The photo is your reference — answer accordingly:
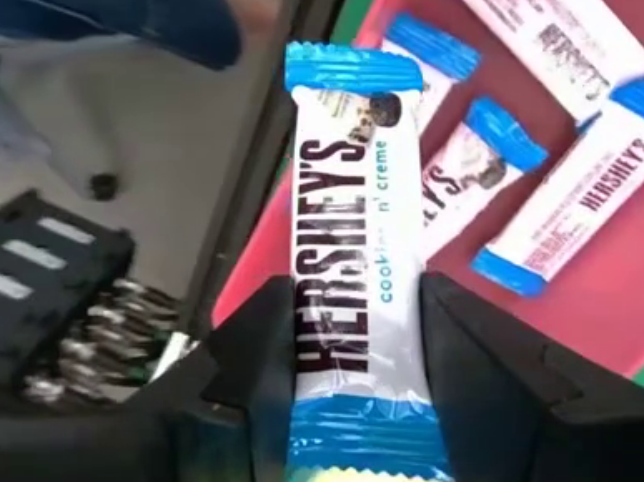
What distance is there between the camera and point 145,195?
3.716 ft

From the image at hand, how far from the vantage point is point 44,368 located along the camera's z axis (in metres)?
0.36

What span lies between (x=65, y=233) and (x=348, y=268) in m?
0.41

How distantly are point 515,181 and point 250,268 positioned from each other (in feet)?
0.35

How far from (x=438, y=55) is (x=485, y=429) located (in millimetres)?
143

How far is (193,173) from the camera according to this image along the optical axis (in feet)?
3.58

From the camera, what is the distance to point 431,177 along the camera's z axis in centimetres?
20.5

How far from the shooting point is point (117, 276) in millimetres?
451

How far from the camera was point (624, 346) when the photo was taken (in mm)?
176

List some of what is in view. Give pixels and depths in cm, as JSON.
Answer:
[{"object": "blue-and-white bar", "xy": [343, 235], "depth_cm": 10.5}]

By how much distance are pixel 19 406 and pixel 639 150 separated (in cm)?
36.2

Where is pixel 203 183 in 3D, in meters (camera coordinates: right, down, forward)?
(-0.244, -0.119, 1.100)

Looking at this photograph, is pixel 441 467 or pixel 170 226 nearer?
pixel 441 467

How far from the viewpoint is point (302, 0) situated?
19.7 centimetres

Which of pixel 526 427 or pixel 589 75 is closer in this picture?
pixel 526 427

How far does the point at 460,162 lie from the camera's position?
0.20 metres

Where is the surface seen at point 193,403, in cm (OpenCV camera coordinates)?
(-1.4, 1.8, 6.0)

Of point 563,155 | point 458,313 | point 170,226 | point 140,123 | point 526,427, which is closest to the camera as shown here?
point 526,427
